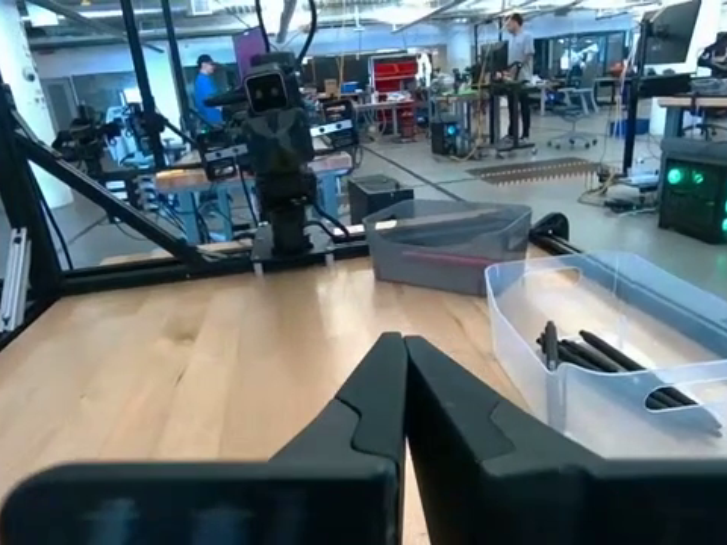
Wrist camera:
- Say whether the point at x=59, y=442 is located less than 20 centimeters from the camera that shot this.
- No
- In this picture, how far from the camera is the point at x=652, y=40? Roughly is fine.
- 371 centimeters
- Distance from camera: which is greater, the point at x=415, y=355 or the point at x=550, y=26?
- The point at x=550, y=26
